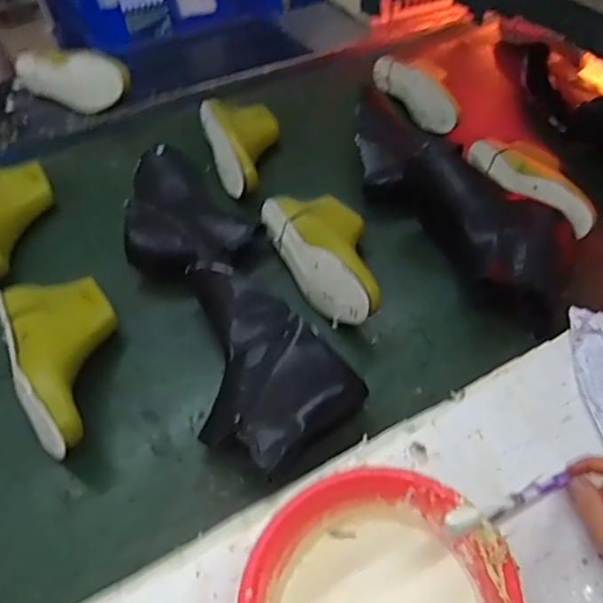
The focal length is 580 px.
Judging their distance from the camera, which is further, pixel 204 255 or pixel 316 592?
pixel 204 255

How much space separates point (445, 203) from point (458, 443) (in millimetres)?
342

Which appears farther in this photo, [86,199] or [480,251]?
[86,199]

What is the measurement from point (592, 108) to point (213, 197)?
23.00 inches

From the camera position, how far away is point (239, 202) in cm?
87.0

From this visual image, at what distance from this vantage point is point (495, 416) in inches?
22.05

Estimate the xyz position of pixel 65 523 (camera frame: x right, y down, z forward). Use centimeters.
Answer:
(-21.4, 20.6, 56.0)

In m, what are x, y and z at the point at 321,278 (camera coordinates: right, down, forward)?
(0.026, -0.026, 0.685)

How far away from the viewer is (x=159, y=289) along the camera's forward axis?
0.764m

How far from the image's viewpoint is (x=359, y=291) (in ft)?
2.110

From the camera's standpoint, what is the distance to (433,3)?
120.1 centimetres

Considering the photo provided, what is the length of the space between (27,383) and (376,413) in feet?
1.115

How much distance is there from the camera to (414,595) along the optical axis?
444 millimetres

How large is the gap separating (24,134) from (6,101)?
117 mm

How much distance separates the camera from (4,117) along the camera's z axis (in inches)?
40.73

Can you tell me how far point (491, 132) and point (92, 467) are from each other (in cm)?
89.8

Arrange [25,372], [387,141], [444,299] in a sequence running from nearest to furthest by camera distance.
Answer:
[25,372]
[444,299]
[387,141]

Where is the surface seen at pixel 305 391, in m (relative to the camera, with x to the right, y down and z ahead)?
(0.006, 0.089, 0.574)

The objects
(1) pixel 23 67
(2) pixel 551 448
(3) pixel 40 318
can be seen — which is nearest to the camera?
(2) pixel 551 448

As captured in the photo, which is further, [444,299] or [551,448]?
[444,299]

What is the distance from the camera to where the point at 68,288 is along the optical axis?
0.709 m

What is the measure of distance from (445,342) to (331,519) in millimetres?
295

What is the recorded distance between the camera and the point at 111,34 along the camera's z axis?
119.8cm
